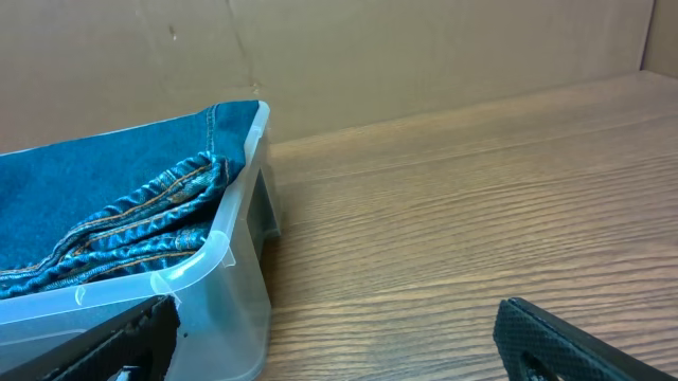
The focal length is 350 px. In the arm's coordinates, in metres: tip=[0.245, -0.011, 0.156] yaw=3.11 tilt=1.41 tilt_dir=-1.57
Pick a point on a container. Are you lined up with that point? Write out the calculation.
Container: pixel (229, 264)
Where the gripper would land if it went straight down: below the picture
Error right in the picture ≈ -0.073 m
Error up in the picture ≈ 0.082 m
Picture right, in the arm's axes = (cos(yaw), sin(yaw)) = (cos(3.11), sin(3.11)) = (-1.000, 0.032)
Picture up, in the arm's axes = (-sin(yaw), cos(yaw)) = (-0.032, -1.000)
Move = error right × picture right + error up × picture up = -0.073 × (-1.000, 0.032) + 0.082 × (-0.032, -1.000) = (0.070, -0.084) m
Goal = tip + move = (0.245, -0.011) + (0.070, -0.084) = (0.315, -0.095) m
Distance to move = √(0.070² + (-0.084)²) = 0.109 m
Lined up (within 0.02 m)? 0.109 ≥ 0.02, so no
